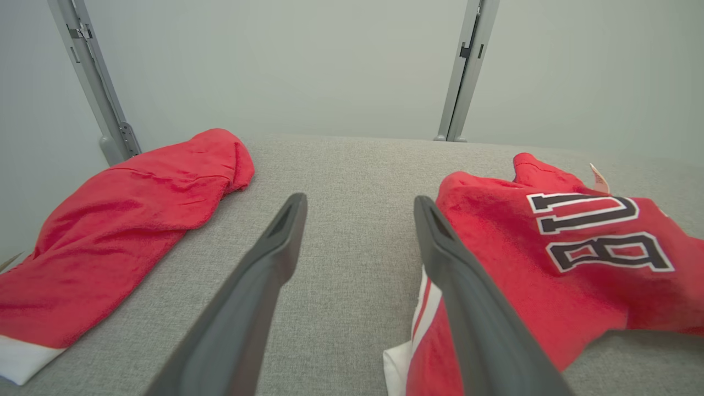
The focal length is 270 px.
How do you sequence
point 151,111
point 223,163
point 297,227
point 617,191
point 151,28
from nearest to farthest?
point 297,227, point 223,163, point 617,191, point 151,28, point 151,111

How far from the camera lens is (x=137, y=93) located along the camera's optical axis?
75.0cm

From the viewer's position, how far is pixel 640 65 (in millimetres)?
713

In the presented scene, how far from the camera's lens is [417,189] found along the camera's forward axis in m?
0.323

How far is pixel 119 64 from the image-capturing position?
0.707m

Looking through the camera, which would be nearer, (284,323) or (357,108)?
(284,323)

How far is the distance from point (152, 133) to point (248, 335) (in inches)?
38.87

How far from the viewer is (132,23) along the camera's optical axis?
25.80 inches

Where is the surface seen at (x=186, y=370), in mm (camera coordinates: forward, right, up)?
(50, -32, -35)

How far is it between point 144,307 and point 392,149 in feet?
1.166

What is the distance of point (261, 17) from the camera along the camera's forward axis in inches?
25.97

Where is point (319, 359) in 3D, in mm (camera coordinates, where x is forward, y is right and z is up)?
(172, -21, -111)

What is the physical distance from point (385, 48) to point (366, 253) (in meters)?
0.637

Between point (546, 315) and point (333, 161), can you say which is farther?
point (333, 161)

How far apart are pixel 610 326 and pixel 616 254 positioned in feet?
0.157

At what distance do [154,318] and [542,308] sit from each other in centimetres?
26.0

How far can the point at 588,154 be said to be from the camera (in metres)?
0.471

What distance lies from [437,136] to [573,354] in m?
0.752

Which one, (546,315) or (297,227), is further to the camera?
(546,315)

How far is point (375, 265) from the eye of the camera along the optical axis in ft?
0.753

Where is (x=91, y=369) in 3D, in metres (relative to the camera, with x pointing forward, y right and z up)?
(0.158, -0.164, -0.114)

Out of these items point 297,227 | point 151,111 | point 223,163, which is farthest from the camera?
point 151,111

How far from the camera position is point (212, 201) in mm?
259
